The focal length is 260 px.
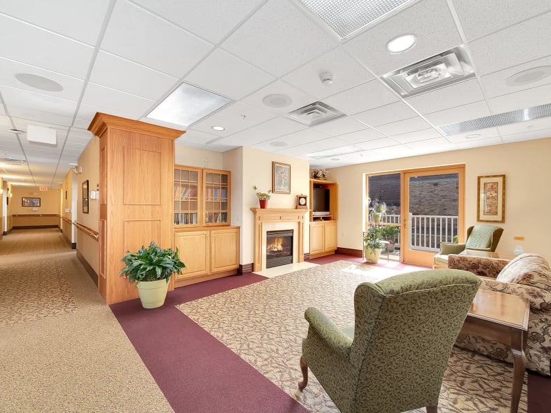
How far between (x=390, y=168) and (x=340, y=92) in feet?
14.1

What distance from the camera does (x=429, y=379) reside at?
1.48 metres

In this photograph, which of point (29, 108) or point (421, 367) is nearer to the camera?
point (421, 367)

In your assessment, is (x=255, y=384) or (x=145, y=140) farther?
(x=145, y=140)

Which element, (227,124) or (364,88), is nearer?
(364,88)

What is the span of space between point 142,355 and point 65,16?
2.73 m

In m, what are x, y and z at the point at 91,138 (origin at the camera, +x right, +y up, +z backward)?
(-3.30, 1.22, -4.68)

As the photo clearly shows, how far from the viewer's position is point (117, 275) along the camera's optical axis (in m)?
3.67

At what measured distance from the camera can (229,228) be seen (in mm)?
5251

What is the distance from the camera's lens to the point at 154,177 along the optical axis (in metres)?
4.00

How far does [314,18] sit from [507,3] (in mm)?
1176

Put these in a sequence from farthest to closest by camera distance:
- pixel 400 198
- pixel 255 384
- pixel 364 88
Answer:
pixel 400 198 > pixel 364 88 > pixel 255 384

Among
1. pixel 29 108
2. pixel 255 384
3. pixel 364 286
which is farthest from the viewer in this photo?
pixel 29 108

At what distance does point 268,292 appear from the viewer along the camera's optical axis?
4.16 meters

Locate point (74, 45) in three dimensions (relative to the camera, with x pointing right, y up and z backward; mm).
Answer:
(-1551, 1247, -2013)

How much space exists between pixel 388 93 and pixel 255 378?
3051 mm

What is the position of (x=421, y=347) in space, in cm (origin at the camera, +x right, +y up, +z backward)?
(77, -74, -137)

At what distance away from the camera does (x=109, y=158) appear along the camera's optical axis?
356cm

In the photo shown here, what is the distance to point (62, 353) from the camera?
241 centimetres

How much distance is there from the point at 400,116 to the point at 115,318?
4.49 meters

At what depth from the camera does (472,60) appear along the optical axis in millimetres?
2214

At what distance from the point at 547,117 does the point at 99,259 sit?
671cm

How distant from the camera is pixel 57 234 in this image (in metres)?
12.3
